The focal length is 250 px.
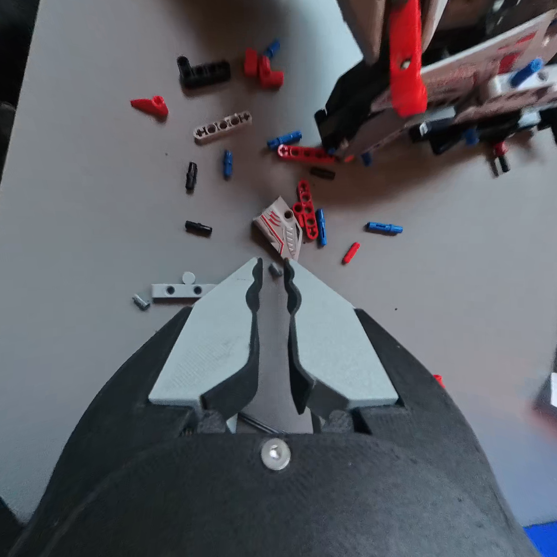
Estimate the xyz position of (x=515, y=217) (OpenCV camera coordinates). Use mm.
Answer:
(175, -45, 188)

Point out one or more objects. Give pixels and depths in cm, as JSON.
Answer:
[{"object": "small grey pin", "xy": [275, 270], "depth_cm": 16.1}]

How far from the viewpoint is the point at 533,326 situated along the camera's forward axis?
0.185 metres

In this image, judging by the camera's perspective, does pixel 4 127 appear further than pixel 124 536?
Yes

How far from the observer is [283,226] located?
0.500ft

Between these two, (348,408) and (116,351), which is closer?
(348,408)

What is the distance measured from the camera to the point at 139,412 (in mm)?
59

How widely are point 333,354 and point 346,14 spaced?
0.113 metres

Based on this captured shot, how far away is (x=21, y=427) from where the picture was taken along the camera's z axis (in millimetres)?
139

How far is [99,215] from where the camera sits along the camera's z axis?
0.152 metres

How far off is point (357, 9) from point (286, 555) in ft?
0.453

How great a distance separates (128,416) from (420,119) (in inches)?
6.67

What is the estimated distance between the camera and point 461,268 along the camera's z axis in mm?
180

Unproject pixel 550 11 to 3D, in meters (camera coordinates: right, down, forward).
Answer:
(0.102, -0.100, 0.097)

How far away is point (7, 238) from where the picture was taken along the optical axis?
144 millimetres

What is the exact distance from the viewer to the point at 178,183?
15.9cm

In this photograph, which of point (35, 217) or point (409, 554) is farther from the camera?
point (35, 217)
